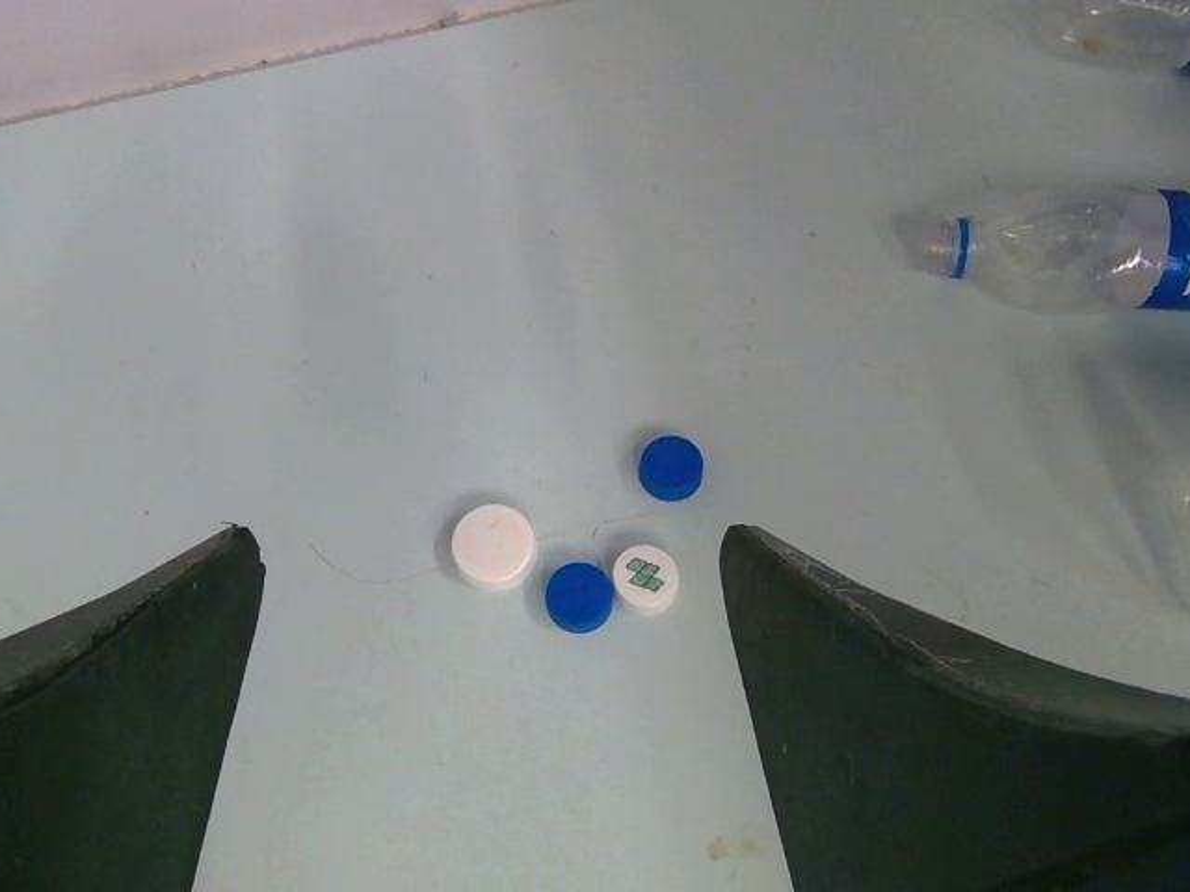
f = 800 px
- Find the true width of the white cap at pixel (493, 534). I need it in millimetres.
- 38 mm.
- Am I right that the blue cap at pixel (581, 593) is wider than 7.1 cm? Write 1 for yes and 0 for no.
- 0
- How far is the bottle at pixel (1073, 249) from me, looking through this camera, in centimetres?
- 37.7 cm.
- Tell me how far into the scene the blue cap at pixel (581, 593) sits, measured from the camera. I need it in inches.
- 14.0 in.
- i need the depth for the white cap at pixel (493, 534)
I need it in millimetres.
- 374 mm.
